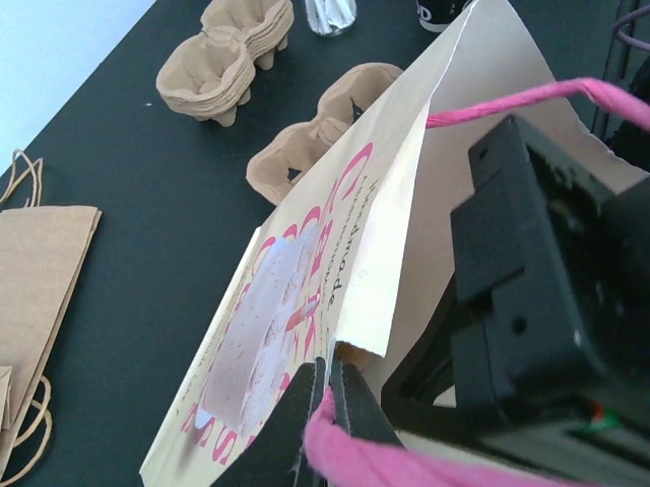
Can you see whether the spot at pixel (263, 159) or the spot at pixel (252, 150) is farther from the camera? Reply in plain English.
Between the spot at pixel (263, 159) and the spot at pixel (252, 150), the object deeper in the scene is the spot at pixel (252, 150).
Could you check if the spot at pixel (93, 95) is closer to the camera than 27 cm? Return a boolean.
false
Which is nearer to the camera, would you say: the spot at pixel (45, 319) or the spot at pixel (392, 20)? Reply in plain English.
Of the spot at pixel (45, 319) and the spot at pixel (392, 20), the lower depth value goes to the spot at pixel (45, 319).
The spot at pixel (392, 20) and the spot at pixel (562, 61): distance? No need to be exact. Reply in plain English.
distance from the spot at pixel (392, 20) to the spot at pixel (562, 61) is roughly 23 cm
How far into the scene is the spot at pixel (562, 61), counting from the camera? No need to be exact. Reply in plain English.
The spot at pixel (562, 61) has a depth from the camera of 46 cm.
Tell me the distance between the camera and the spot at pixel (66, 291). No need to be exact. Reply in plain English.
The spot at pixel (66, 291) is at a depth of 43 cm.
